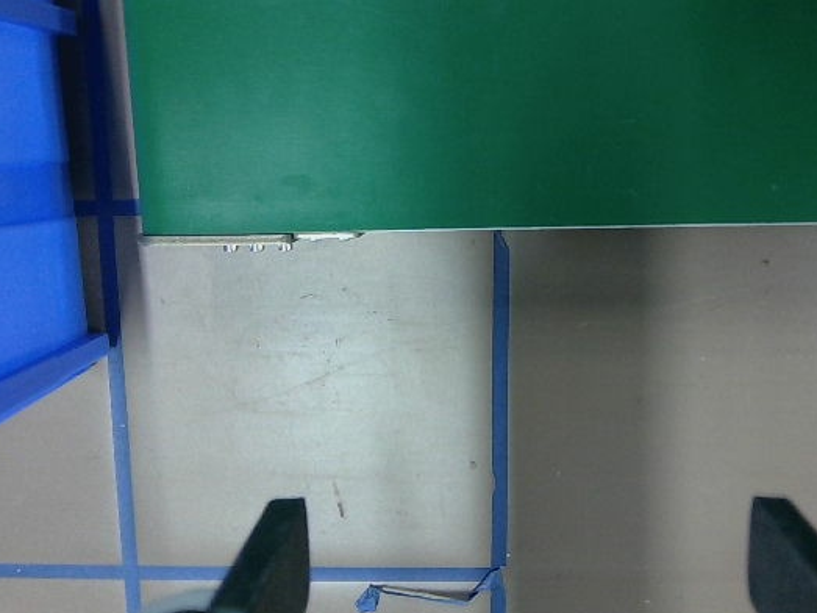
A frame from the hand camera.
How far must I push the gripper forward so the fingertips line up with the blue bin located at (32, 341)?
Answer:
222 millimetres
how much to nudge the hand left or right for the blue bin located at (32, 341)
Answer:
252 millimetres left
